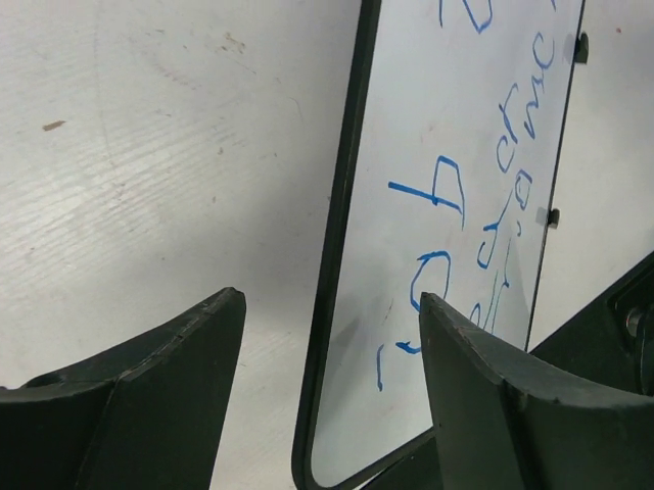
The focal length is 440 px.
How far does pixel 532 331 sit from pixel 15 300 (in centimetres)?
41.4

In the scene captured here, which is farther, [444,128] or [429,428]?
[429,428]

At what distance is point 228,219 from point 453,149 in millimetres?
171

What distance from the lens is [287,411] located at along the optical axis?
33.8 cm

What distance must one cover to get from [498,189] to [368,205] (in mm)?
139

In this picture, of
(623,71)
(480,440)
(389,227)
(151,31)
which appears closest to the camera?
(480,440)

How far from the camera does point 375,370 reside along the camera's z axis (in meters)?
0.177

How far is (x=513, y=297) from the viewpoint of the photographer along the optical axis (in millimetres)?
322

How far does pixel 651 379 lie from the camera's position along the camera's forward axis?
0.464 metres

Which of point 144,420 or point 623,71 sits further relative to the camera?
point 623,71

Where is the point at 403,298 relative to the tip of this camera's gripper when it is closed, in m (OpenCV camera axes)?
(0.032, 0.004, 0.036)

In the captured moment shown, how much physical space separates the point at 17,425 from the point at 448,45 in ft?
0.630

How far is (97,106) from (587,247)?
0.440 meters

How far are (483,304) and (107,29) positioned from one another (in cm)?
29.3

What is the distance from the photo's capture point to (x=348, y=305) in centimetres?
15.6

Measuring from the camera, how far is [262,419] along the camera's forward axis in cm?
33.1

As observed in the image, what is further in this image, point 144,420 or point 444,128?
point 444,128

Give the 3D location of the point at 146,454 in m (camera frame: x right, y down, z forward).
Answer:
(-0.033, 0.039, 0.081)

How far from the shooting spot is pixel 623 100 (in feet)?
1.425

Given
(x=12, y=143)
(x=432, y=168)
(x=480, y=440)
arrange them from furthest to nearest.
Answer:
1. (x=12, y=143)
2. (x=432, y=168)
3. (x=480, y=440)

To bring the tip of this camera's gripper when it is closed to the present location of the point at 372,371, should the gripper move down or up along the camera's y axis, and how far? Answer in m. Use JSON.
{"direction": "down", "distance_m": 0.031}

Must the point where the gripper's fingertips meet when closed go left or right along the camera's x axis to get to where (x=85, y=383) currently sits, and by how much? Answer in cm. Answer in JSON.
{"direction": "left", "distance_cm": 4.0}

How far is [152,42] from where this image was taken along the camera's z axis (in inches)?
11.50

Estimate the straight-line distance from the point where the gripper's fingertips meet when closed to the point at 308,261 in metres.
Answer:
0.186

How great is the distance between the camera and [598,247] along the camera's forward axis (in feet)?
1.426

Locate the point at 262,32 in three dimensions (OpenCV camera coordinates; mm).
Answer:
(-45, -150, 314)

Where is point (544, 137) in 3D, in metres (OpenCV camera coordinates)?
(0.164, -0.081, 0.326)
